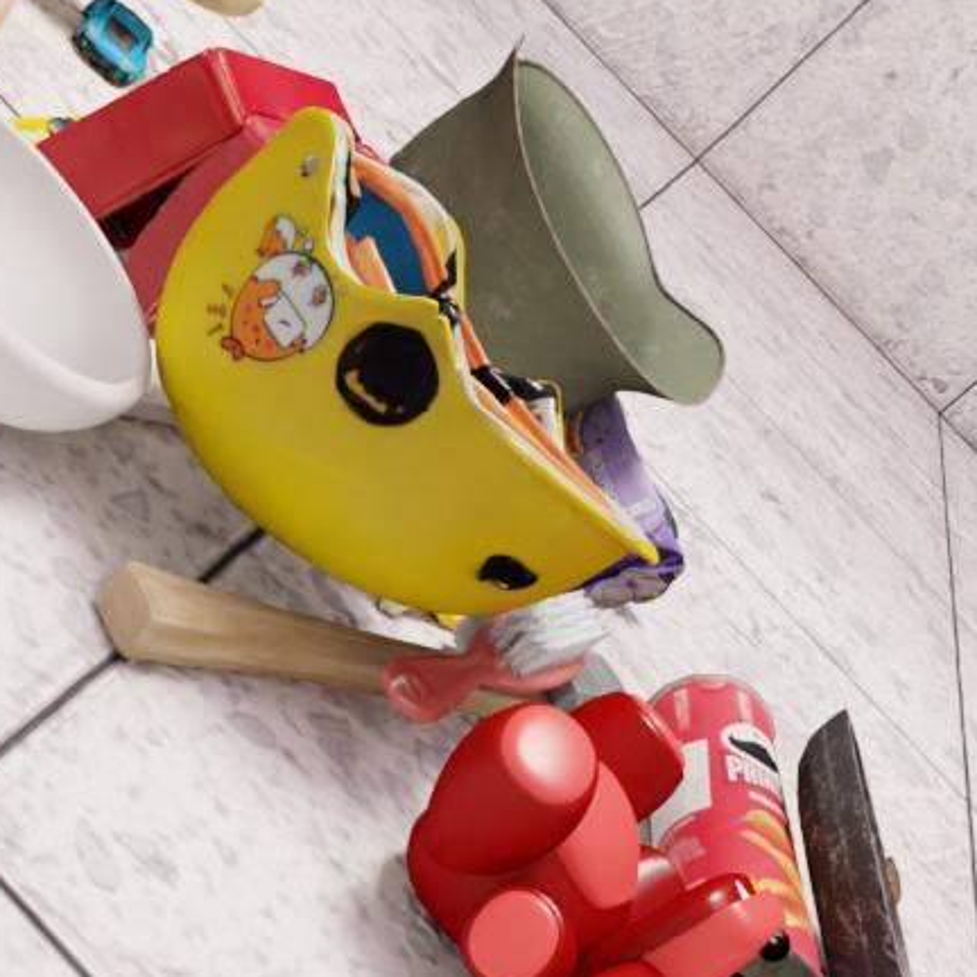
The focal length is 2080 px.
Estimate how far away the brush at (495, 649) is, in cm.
90.8
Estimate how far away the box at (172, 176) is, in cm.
107.9
